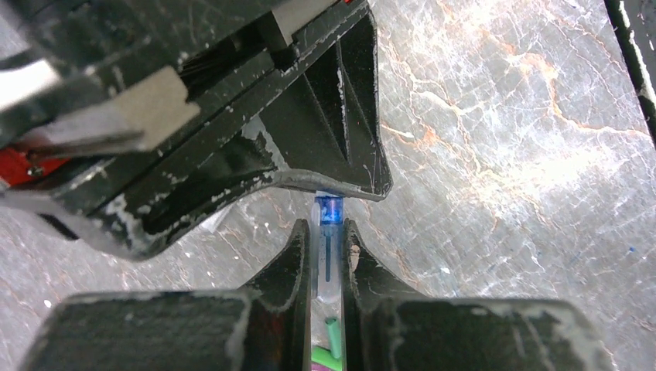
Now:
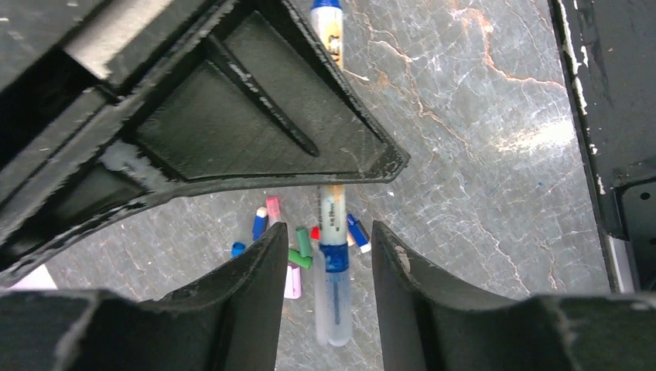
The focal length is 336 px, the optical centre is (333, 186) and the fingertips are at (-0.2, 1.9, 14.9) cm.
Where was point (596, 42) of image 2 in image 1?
out of view
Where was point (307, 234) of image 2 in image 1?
[339, 328]
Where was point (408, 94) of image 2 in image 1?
[461, 151]
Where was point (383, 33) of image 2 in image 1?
[428, 83]
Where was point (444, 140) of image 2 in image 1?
[508, 203]
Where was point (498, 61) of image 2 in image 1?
[567, 110]
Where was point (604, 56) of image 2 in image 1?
out of view
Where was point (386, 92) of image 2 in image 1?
[434, 149]
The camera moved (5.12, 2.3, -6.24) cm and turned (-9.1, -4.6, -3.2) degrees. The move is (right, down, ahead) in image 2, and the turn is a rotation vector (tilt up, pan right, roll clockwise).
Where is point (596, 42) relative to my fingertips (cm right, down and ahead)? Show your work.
In image 1: out of view, so can't triangulate
Depth ≈ 24.9 cm
Right of the camera ≈ 19.8 cm
Down from the camera ≈ -10.8 cm
From the fingertips = (right, down, depth) − fingertips = (19.8, -10.8, 24.9) − (-0.2, 1.9, 14.9) = (20.0, -12.7, 10.0) cm
Would the fingertips close on that exact spot? no
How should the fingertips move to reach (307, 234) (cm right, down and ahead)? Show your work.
In image 1: (339, 328)
Lens distortion: small
Without the rotation = (339, 328) rotated by (9.1, 4.6, 3.2) degrees = (359, 270)
Parallax in x = 359 − 307 = 52 px
Pixels from centre = 359 − 333 = 26 px
Depth = (focal length × move right − pixels from centre × move ahead) / parallax = (336 × 5.12 − 26 × (-6.24)) / 52 = (1720.32 − (-162.24)) / 52 = 1882.56 / 52 = 36.2 cm
Right of the camera = (x − centre x) × depth / focal length = (307 − 333) × 36.2 / 336 = -2.8 cm
Down from the camera = (y − centre y) × depth / focal length = (234 − 186) × 36.2 / 336 = 5.2 cm
From the fingertips = (right, down, depth) − fingertips = (-2.8, 5.2, 36.2) − (-0.2, 1.9, 14.9) = (-2.6, 3.3, 21.3) cm
Would the fingertips close on that exact spot? no
